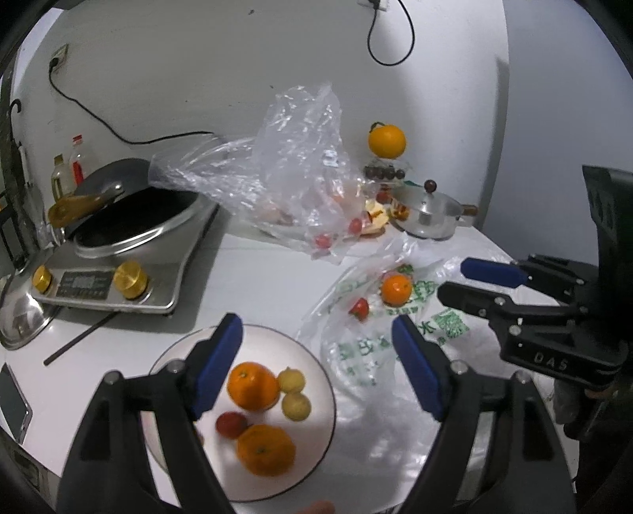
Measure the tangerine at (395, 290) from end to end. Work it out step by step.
Actual size ≈ 4.6 cm
Edges: (390, 306), (402, 273)
Apparent size = √((402 - 390)² + (306 - 273)²) = 35 px
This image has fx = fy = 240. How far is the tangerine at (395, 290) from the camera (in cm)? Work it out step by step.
Depth = focal length · actual size / apparent size = 240 · 4.6 / 35 = 31.5 cm
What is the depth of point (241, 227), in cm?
47.8
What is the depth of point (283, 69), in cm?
48.3
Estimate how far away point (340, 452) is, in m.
0.156
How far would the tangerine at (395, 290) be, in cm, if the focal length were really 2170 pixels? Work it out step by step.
Depth = focal length · actual size / apparent size = 2170 · 4.6 / 35 = 285.2 cm
